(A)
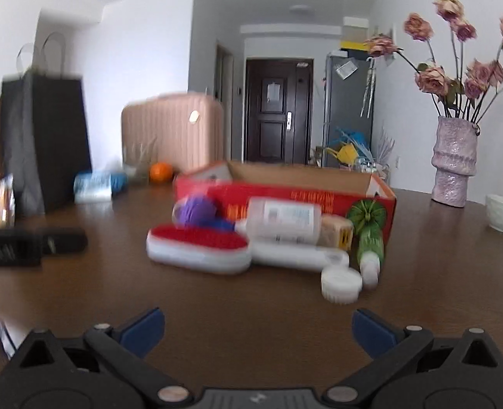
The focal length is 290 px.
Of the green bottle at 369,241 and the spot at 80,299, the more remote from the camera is the green bottle at 369,241.
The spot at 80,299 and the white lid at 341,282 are 25 centimetres apart.
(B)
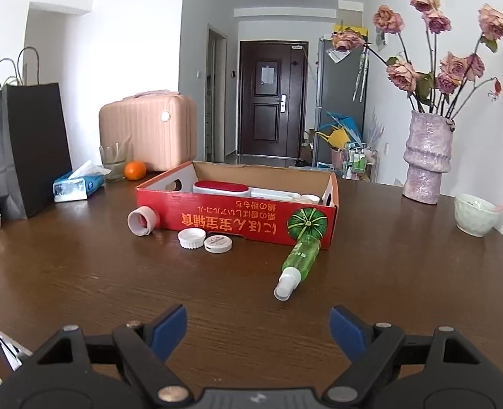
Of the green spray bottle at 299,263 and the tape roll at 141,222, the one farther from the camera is the tape roll.
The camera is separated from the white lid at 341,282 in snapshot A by 25 centimetres.
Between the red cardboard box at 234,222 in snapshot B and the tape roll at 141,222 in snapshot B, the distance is 16 centimetres.
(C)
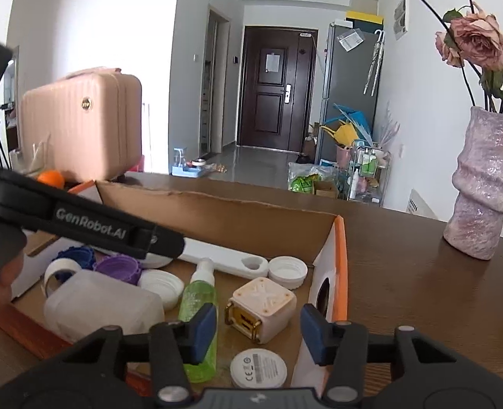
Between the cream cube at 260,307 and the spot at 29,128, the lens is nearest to the cream cube at 260,307.
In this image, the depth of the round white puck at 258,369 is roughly 15 centimetres.
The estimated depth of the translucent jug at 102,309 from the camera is 18 centimetres.
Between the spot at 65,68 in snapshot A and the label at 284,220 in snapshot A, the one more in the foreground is the label at 284,220 in snapshot A.
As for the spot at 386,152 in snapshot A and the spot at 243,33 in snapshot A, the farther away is the spot at 243,33 in snapshot A.
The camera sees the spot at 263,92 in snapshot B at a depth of 482 centimetres.
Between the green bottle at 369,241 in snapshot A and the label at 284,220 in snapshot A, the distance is 10 centimetres.
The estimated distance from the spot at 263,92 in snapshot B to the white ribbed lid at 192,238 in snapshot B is 485 centimetres.
